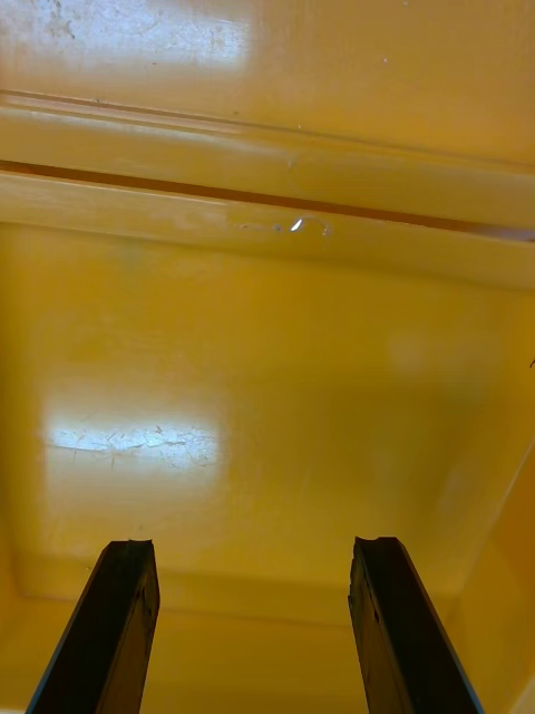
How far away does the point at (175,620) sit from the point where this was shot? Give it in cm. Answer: 30.2
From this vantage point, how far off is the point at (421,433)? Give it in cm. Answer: 24.0
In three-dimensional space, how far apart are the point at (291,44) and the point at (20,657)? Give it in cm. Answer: 38.3
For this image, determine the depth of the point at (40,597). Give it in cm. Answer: 30.3
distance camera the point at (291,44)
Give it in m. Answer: 0.167
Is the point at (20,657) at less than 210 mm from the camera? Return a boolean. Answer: False
